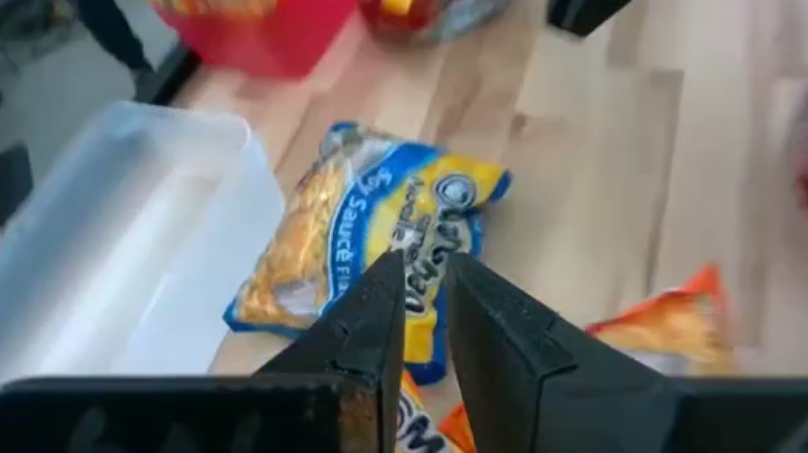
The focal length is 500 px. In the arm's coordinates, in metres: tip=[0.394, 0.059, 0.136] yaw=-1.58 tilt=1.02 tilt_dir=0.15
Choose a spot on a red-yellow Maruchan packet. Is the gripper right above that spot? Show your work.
Red-yellow Maruchan packet: at (421, 429)
Where the gripper would land: (485, 419)
Gap right in the picture ≈ -0.021 m
Gap up in the picture ≈ -0.011 m
Picture right, in the arm's axes = (cos(yaw), sin(yaw)) = (cos(-1.58), sin(-1.58)) = (-0.009, -1.000)
Picture up, in the arm's axes = (-sin(yaw), cos(yaw)) = (1.000, -0.009)
Move = gap right × picture right + gap up × picture up = -0.021 × (-0.009, -1.000) + (-0.011) × (1.000, -0.009) = (-0.011, 0.021) m
Goal = tip + move = (0.394, 0.059) + (-0.011, 0.021) = (0.383, 0.080) m
Distance to move = √((-0.011)² + 0.021²) = 0.024 m
Lined up (within 0.02 m)? 0.024 ≥ 0.02, so no
